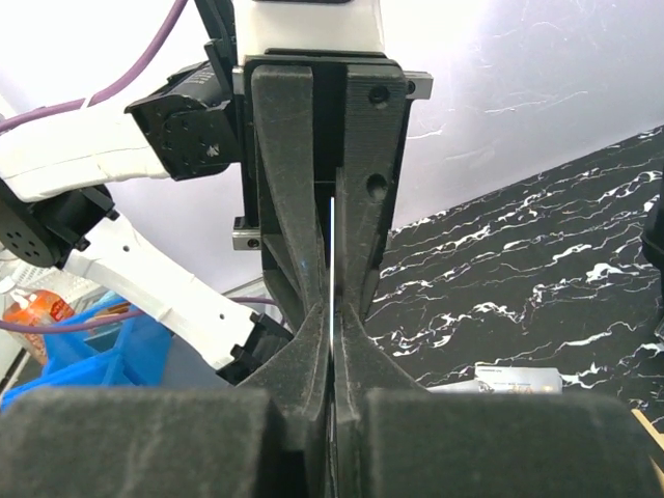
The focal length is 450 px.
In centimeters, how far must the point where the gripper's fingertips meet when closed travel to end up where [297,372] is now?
6.3

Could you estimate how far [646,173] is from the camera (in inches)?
26.16

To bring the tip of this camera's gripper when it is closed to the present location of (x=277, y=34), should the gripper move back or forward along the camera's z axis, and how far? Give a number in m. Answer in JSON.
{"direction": "forward", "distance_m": 0.020}

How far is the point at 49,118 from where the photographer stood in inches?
13.47

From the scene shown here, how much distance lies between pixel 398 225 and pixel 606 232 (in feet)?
1.082

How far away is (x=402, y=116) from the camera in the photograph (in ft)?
0.547

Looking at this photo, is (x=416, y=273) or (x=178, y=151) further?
(x=416, y=273)

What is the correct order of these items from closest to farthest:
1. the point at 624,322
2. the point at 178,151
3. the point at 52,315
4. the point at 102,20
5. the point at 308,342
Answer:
the point at 308,342
the point at 178,151
the point at 624,322
the point at 102,20
the point at 52,315

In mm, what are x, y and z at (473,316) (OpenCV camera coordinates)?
(187, 90, 591)

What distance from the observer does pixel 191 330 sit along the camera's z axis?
0.474 meters

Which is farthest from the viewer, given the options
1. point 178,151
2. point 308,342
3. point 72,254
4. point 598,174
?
point 598,174

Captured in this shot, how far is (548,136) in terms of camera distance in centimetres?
74.2

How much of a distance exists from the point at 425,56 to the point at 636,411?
1.704 feet

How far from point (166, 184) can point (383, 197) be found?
0.643 m

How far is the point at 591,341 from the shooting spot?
1.631 feet

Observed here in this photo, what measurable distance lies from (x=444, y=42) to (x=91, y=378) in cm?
70.8

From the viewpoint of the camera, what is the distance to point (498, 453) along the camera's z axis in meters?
0.031

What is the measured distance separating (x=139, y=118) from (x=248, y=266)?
0.569 m

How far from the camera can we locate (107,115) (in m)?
0.309

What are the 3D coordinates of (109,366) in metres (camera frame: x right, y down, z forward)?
(-0.313, 0.166, 0.632)

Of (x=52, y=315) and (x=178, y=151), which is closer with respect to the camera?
(x=178, y=151)

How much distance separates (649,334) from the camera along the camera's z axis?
0.475m

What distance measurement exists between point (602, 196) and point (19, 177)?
0.728 m

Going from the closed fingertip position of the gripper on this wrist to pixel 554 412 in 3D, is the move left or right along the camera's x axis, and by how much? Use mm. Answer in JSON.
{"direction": "right", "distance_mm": 16}

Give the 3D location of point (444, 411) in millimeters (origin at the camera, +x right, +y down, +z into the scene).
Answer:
(8, 12, 33)

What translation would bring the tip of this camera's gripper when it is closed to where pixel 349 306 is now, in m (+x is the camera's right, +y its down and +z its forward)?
(0.005, -0.003, -0.013)

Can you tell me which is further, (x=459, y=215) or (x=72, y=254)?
(x=459, y=215)
